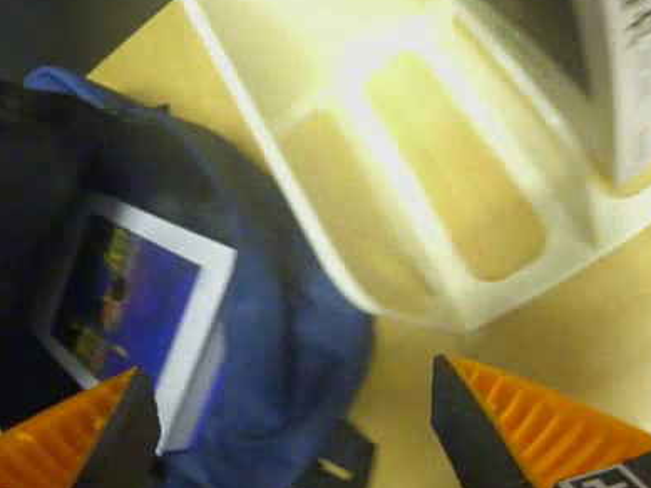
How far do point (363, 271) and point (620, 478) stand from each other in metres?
0.14

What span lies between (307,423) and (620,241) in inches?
8.20

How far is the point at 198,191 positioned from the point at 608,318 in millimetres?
255

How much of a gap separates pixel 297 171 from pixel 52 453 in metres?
0.14

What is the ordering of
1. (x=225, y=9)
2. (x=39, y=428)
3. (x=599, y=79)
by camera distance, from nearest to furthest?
(x=39, y=428)
(x=599, y=79)
(x=225, y=9)

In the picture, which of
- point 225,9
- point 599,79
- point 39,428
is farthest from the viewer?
point 225,9

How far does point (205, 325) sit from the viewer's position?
304 millimetres

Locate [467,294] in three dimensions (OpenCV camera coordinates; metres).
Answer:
(0.082, 0.035, 0.302)

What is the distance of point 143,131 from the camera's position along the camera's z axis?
1.041 ft

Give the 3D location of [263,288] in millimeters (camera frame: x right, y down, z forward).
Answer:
(-33, 28, 289)

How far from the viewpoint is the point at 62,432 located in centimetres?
11.1

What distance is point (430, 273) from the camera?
311 millimetres

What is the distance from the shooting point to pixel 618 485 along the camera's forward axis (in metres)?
0.08

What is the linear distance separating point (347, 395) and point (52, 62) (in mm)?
470

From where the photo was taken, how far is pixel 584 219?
27.5cm

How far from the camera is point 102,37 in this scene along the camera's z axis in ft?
1.64

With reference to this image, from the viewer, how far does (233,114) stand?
419mm

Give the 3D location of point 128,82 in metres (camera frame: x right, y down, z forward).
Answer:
(-0.203, -0.185, 0.503)

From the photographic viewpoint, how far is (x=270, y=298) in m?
0.29

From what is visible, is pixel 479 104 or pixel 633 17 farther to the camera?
pixel 479 104

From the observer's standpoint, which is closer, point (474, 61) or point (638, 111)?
point (638, 111)

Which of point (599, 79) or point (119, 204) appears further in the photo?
point (119, 204)

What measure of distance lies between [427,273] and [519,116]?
0.12 metres
